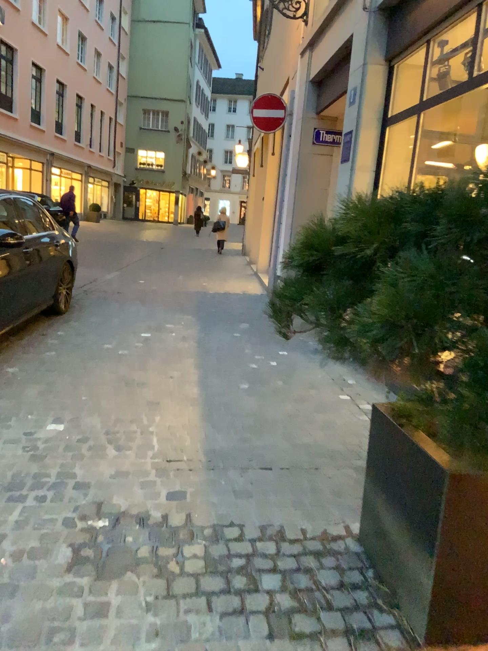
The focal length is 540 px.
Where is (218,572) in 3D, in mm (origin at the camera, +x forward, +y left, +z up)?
(1980, 90, -932)

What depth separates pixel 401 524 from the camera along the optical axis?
181cm

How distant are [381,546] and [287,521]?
45 centimetres

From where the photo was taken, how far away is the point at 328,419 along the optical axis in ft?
11.6

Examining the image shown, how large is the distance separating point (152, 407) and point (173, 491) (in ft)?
3.70

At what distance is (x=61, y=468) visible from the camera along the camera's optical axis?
2.67 meters

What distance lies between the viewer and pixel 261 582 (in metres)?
1.94

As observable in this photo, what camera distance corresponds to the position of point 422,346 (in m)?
1.39

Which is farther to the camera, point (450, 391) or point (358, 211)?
point (358, 211)

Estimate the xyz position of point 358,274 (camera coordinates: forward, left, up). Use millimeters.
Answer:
(1669, -357, 135)

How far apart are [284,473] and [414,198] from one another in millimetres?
1658

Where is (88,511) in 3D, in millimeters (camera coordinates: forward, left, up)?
(2301, 658, -823)

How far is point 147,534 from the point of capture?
7.11 feet

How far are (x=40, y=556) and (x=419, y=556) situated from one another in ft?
4.38

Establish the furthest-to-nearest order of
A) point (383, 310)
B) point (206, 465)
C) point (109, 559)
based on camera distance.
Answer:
point (206, 465) → point (109, 559) → point (383, 310)

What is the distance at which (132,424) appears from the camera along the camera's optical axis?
128 inches

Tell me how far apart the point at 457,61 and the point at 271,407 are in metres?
2.76

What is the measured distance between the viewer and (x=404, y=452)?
70.6 inches

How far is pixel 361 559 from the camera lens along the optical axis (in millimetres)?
2094

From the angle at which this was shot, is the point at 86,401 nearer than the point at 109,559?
No

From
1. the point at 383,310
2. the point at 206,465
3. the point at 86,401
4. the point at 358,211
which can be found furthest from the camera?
the point at 86,401

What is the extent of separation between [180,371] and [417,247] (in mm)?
3082
